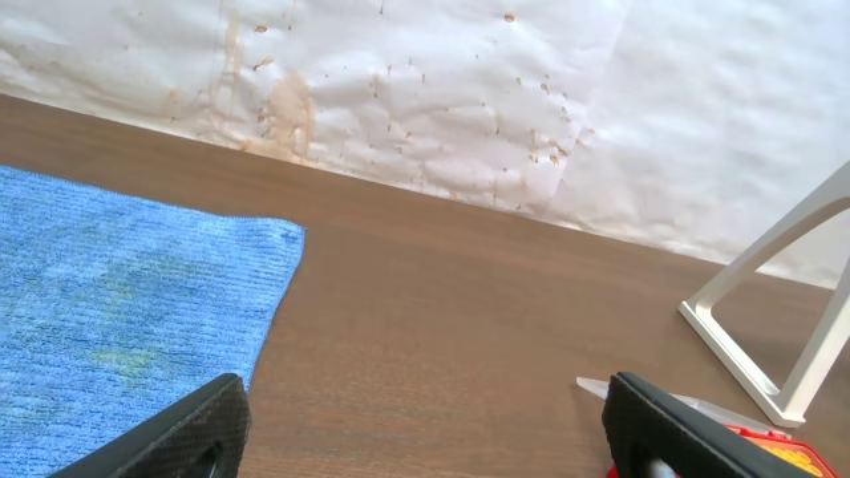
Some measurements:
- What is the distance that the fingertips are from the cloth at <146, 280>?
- 0.311 m
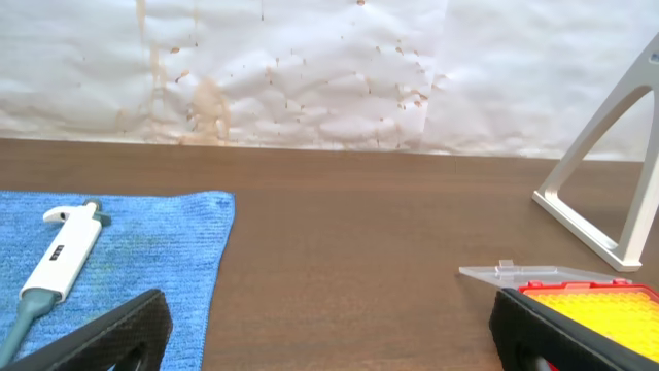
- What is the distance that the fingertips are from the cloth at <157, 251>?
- 0.304 m
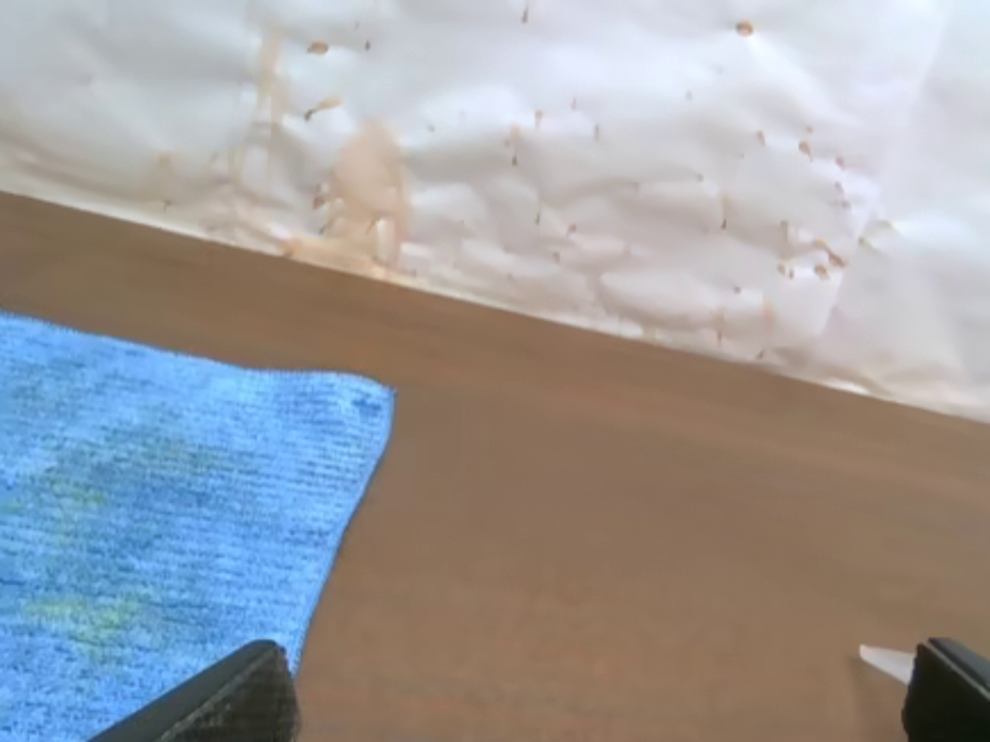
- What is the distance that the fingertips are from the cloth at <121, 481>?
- 0.311 m
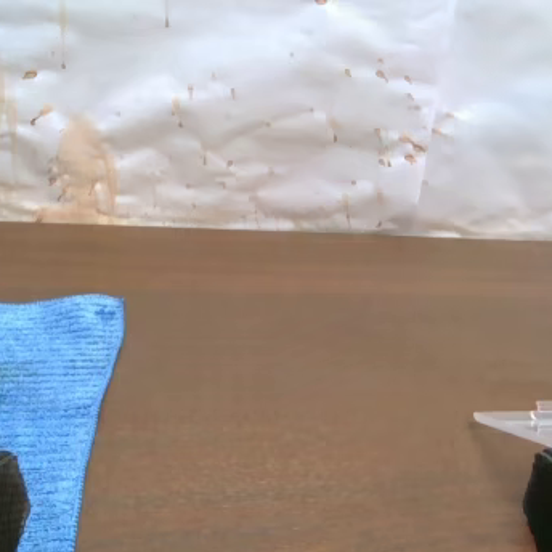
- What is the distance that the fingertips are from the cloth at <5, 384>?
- 0.308 m
